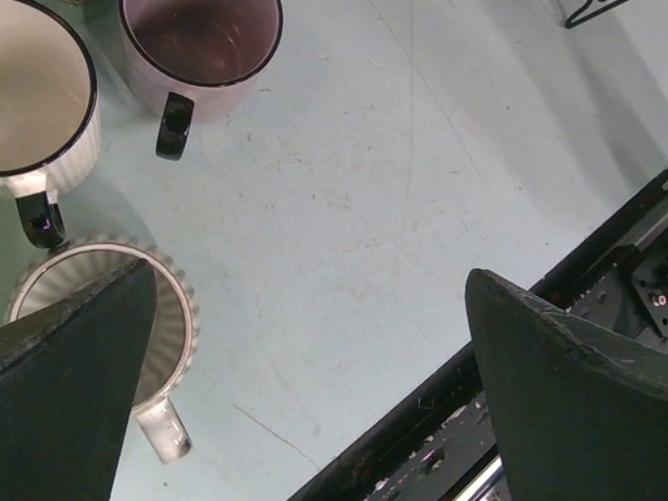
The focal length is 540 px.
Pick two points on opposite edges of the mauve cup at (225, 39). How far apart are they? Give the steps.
True span ≈ 8.6 cm
Opposite edges: (127, 55), (281, 30)
Apparent span = √((281 - 127)² + (55 - 30)²) = 156 px
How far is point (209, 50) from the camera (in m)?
0.373
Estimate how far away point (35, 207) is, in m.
0.253
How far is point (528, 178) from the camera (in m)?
0.457
